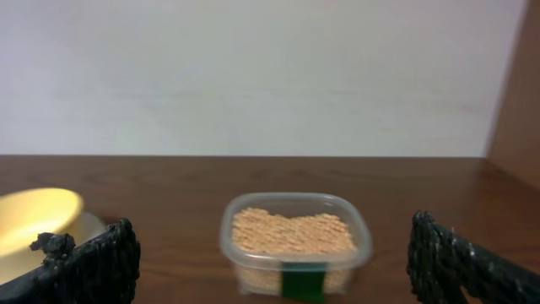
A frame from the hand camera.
Prompt: How much distance separates the camera from the point at column 331, row 101?
Response: 60.3 cm

Prompt: Camera distance of the point at column 427, row 86?
Response: 59.7 cm

Prompt: Tell me how far into the scene the point at column 282, row 256 sits, measured from the camera.
Response: 26.5 cm

Prompt: how far between the point at column 475, row 30 and the point at column 427, row 86
Response: 13.5 cm

